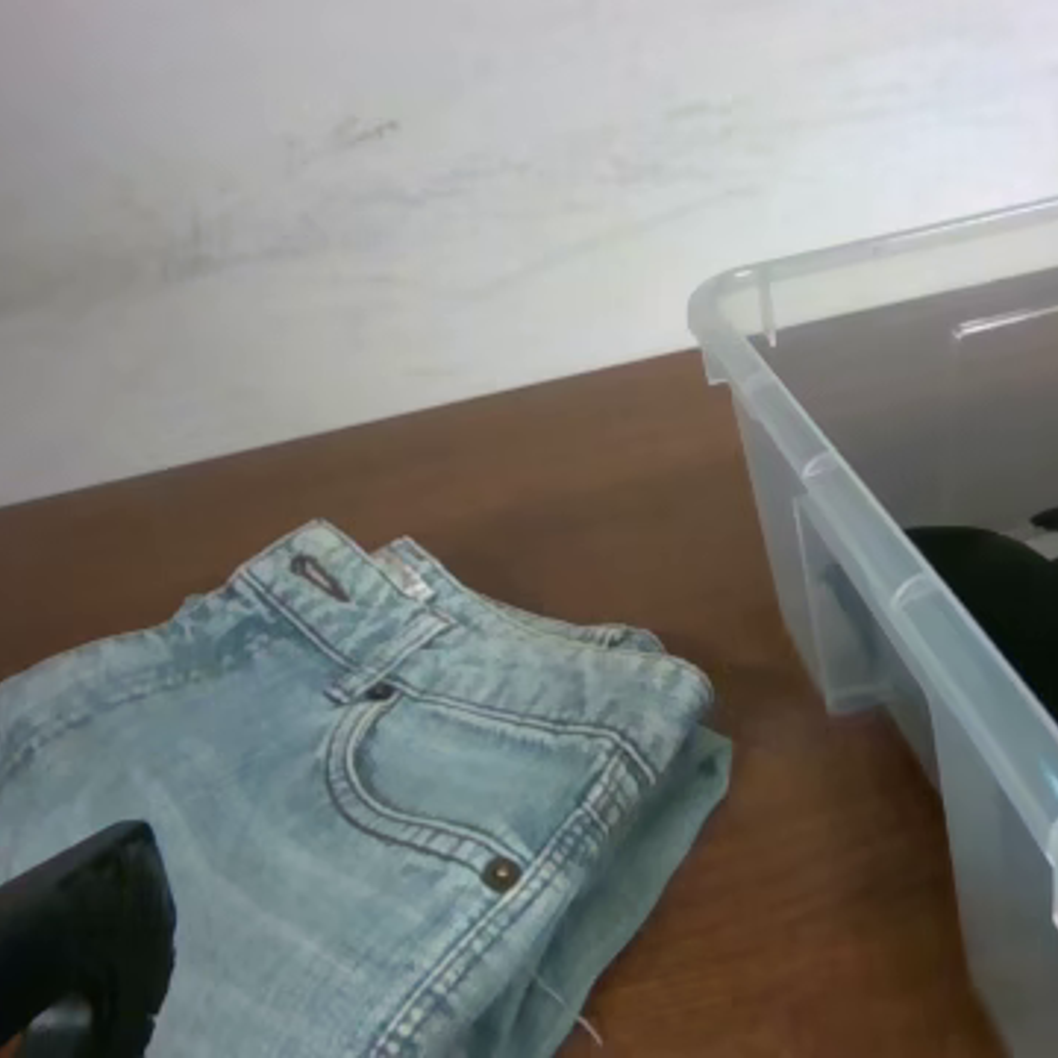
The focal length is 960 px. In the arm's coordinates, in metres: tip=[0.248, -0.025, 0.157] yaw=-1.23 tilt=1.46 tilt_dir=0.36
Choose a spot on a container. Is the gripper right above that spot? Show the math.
Container: pixel (927, 354)
Going straight down, the gripper lands: below the picture
Gap right in the picture: about 0.095 m
Gap up in the picture: about 0.277 m
Picture right, in the arm's axes = (cos(yaw), sin(yaw)) = (cos(-1.23), sin(-1.23)) = (0.334, -0.942)
Picture up, in the arm's axes = (-sin(yaw), cos(yaw)) = (0.942, 0.334)
Move = gap right * picture right + gap up * picture up = 0.095 * (0.334, -0.942) + 0.277 * (0.942, 0.334) = (0.293, 0.003) m
Target = tip + move = (0.248, -0.025) + (0.293, 0.003) = (0.541, -0.022) m
Length of the move = sqrt(0.293^2 + 0.003^2) = 0.293 m
Lined up (within 0.02 m)? 0.293 >= 0.02, so no
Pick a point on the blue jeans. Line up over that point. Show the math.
Blue jeans: pixel (418, 765)
Going straight down, the gripper lands: below the picture
Gap right in the picture: about -0.094 m
Gap up in the picture: about 0.151 m
Picture right, in the arm's axes = (cos(yaw), sin(yaw)) = (cos(-1.23), sin(-1.23)) = (0.334, -0.942)
Picture up, in the arm's axes = (-sin(yaw), cos(yaw)) = (0.942, 0.334)
Move = gap right * picture right + gap up * picture up = -0.094 * (0.334, -0.942) + 0.151 * (0.942, 0.334) = (0.111, 0.139) m
Target = tip + move = (0.248, -0.025) + (0.111, 0.139) = (0.359, 0.114) m
Length of the move = sqrt(0.111^2 + 0.139^2) = 0.178 m
Lined up before the move (within 0.02 m)? 0.178 >= 0.02, so no
